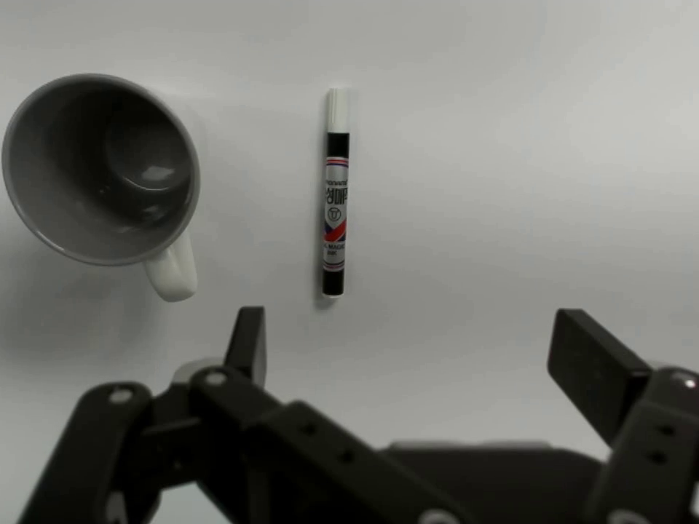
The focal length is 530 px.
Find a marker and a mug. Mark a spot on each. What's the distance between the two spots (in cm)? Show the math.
Marker: pixel (339, 139), depth ≈ 35.3 cm
Mug: pixel (100, 159), depth ≈ 34.0 cm
Gap in the image plane ≈ 15.4 cm
Depth gap = 35.3 − 34.0 = 1.3 cm
Straight-line distance = √(gap in the image plane² + depth gap²) = √(15.4² + 1.3²) = 15.5 cm
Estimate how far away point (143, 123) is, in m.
0.34
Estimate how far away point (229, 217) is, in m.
0.38
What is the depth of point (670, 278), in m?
0.43
